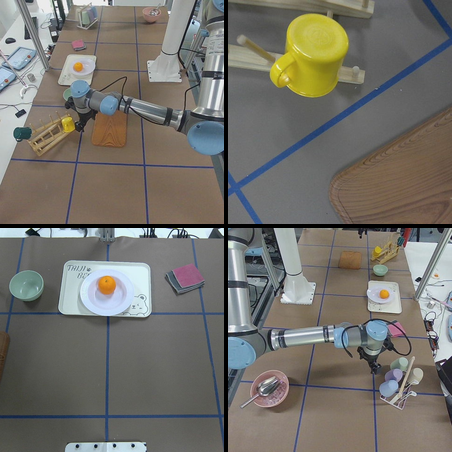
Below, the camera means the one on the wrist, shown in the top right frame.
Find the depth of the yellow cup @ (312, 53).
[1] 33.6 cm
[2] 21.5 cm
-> 2
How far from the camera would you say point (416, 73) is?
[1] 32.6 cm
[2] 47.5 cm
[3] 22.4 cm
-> 1
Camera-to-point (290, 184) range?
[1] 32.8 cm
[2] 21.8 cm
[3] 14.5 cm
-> 1
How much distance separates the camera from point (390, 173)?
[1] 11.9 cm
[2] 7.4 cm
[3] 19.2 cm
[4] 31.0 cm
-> 4
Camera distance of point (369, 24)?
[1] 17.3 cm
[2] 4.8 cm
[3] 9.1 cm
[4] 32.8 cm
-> 4
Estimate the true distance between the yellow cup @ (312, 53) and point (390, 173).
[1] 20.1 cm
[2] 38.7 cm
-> 1
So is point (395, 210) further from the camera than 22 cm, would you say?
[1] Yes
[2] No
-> 1
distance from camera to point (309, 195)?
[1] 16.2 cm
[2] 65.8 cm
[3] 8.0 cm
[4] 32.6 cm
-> 4
